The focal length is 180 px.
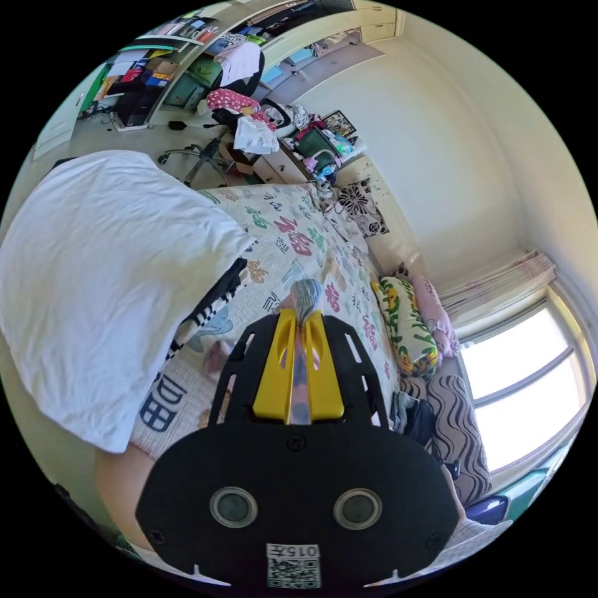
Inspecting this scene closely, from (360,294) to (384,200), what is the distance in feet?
5.025

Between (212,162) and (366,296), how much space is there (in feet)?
5.884

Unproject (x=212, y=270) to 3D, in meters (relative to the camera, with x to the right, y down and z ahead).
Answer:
(-0.117, -0.046, 0.208)

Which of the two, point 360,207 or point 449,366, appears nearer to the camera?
point 449,366

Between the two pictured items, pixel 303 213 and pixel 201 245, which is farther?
pixel 303 213

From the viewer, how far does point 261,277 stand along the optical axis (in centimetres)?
51.9

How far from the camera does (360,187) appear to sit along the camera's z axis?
165.9 cm

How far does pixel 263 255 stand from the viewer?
55.8 centimetres

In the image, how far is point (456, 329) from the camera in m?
1.655

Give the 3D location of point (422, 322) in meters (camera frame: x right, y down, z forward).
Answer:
(1.138, 0.164, 1.441)

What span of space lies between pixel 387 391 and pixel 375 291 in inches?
37.66

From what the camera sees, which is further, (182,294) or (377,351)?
(377,351)

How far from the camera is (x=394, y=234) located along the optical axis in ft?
6.775

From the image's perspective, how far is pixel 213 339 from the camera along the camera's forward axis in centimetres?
33.9

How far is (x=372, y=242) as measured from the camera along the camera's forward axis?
2173 mm

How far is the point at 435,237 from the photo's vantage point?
1944mm

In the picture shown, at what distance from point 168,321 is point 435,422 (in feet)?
5.547

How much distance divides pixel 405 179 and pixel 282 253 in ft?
7.337

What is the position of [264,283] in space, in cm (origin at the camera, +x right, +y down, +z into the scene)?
(-11.8, -6.7, 52.2)

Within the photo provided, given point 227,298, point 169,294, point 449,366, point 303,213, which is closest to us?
point 169,294

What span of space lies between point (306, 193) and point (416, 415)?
1843 mm

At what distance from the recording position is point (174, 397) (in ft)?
0.747

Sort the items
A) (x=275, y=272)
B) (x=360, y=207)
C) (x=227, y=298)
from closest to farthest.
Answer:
1. (x=227, y=298)
2. (x=275, y=272)
3. (x=360, y=207)
